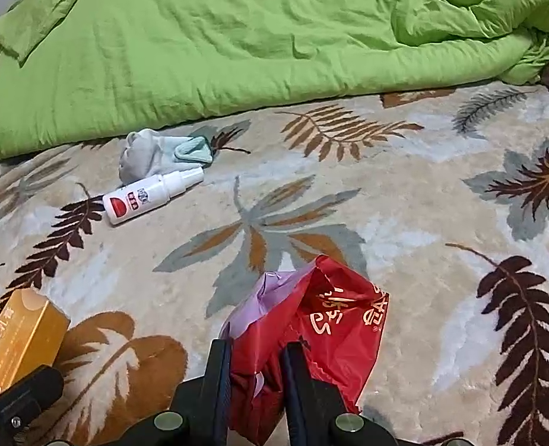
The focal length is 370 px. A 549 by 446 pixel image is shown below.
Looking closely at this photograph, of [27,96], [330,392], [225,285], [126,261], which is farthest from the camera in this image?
[27,96]

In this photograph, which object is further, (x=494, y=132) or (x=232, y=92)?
(x=232, y=92)

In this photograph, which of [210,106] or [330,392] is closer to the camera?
[330,392]

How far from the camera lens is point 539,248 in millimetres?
216

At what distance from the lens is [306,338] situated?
0.367ft

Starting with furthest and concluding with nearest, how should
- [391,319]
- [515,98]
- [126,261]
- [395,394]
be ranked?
[515,98] → [126,261] → [391,319] → [395,394]

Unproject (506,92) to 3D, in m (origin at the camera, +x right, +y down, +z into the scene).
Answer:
(0.359, -0.209, 0.455)

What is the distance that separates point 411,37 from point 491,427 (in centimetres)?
57.0

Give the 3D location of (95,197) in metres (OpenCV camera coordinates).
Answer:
(-0.192, -0.030, 0.360)

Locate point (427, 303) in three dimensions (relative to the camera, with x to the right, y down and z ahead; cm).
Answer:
(9.2, 4.6, 20.0)

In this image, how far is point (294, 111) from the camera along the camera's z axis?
1.510 ft

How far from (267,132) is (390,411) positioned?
0.341 metres

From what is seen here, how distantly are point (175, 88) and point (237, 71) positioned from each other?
91 mm

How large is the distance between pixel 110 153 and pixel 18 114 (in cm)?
21.8

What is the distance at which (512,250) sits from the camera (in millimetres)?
220

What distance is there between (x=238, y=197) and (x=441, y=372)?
0.730 ft

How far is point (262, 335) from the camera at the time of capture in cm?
10.2

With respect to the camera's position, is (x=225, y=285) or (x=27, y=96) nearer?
(x=225, y=285)

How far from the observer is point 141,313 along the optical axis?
0.760ft

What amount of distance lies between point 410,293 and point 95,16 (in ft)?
2.018

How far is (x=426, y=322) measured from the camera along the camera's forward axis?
0.189m

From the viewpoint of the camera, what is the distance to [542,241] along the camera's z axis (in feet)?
0.721

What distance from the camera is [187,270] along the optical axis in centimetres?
26.1
